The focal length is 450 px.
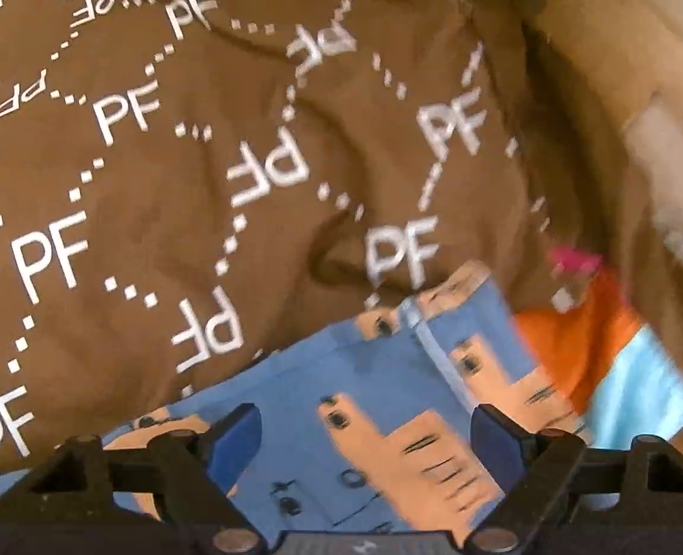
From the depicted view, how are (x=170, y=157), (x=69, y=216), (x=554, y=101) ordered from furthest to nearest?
(x=554, y=101)
(x=170, y=157)
(x=69, y=216)

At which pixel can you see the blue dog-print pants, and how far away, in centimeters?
[391,404], 17.2 centimeters

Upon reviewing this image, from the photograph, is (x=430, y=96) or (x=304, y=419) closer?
(x=304, y=419)

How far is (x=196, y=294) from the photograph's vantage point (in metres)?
0.169

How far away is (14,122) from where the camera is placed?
0.157m

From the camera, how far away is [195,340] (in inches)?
6.67

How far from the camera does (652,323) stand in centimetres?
18.2

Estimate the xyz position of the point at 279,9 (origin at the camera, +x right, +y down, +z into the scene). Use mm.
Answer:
(-32, -133, 189)

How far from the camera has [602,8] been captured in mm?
265

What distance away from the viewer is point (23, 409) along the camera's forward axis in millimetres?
134

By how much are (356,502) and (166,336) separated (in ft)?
0.324

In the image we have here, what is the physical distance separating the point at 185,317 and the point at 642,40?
1.218 ft

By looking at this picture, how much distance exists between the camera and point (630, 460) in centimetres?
6.8

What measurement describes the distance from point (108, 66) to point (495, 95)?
0.616 feet

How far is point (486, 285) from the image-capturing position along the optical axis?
0.581ft

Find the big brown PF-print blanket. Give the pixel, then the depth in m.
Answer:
(134,142), 0.168 m

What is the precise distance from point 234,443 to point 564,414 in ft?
0.466

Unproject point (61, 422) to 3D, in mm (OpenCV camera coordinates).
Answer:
(-112, 55, 143)

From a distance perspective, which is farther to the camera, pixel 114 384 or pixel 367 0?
pixel 367 0
